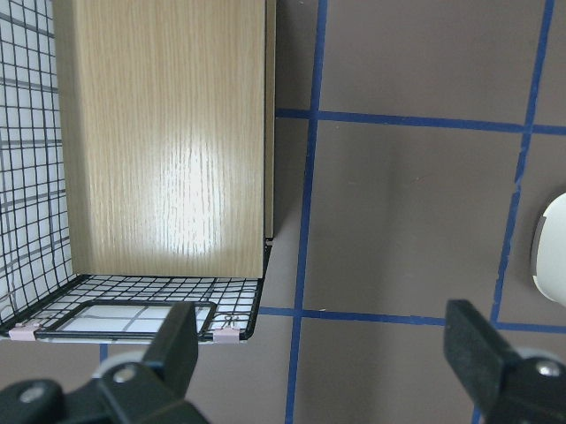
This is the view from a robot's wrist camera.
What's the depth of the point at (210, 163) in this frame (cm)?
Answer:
It's about 41.4 cm away.
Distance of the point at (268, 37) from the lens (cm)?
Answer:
About 41.3 cm from the camera.
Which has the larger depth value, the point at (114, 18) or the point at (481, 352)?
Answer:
The point at (114, 18) lies farther out.
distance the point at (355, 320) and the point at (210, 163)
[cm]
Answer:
It's about 25.2 cm.
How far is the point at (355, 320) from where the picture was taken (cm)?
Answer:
Depth: 49.2 cm.
